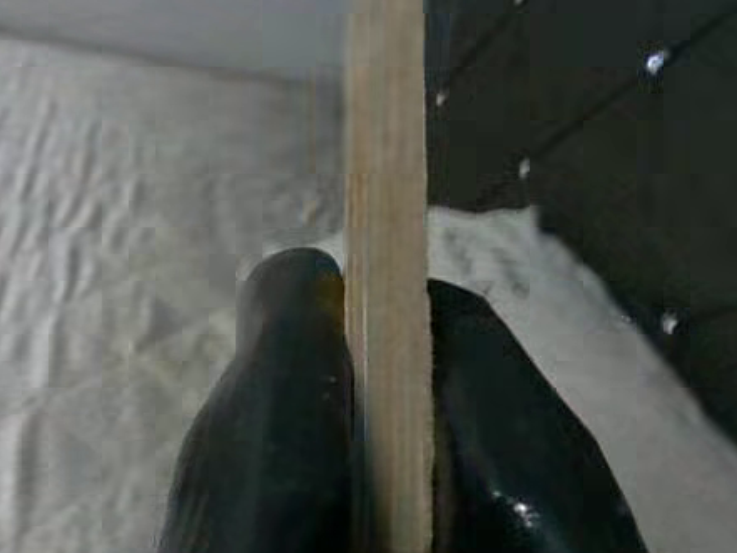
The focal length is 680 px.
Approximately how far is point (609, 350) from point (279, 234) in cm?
48.5

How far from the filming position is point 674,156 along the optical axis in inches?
24.68

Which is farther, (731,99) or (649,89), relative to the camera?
(649,89)

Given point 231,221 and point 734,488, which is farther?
point 231,221

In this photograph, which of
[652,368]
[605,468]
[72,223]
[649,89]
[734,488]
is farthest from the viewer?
[72,223]

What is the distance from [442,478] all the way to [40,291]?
0.704 m

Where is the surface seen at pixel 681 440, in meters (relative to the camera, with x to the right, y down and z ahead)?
(0.214, 0.113, 0.488)

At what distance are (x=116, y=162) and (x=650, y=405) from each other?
75.5cm

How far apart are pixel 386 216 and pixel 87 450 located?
21.58 inches

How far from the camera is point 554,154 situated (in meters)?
0.783

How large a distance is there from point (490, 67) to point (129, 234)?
51.9 cm

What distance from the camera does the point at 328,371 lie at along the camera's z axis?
67 millimetres

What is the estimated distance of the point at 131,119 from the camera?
1.070 m

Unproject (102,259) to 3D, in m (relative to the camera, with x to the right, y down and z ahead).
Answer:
(-0.302, -0.019, 0.754)

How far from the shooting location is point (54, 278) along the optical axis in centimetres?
70.2

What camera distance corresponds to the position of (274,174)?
3.454ft

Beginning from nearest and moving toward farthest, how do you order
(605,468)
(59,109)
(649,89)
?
(605,468), (649,89), (59,109)

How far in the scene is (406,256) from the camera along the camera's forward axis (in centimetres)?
6.9

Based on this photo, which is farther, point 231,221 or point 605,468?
point 231,221

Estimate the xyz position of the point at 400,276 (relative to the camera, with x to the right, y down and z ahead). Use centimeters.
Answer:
(0.3, 0.0, 6.8)

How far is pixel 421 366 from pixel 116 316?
672mm

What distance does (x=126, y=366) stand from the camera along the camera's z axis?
632 mm

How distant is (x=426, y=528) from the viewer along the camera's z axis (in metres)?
0.065
